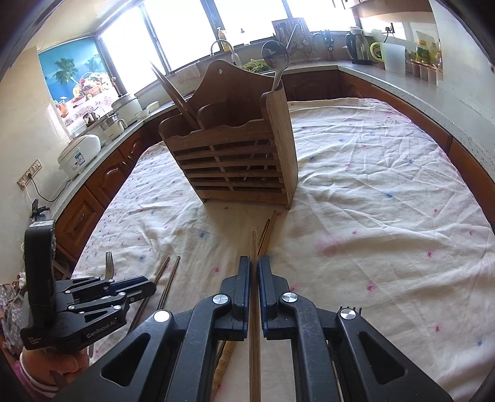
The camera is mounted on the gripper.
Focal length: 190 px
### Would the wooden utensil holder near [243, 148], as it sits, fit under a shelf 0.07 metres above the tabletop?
No.

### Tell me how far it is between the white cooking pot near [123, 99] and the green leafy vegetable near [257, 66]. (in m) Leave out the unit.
1.231

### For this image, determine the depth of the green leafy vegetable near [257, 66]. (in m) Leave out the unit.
1.087

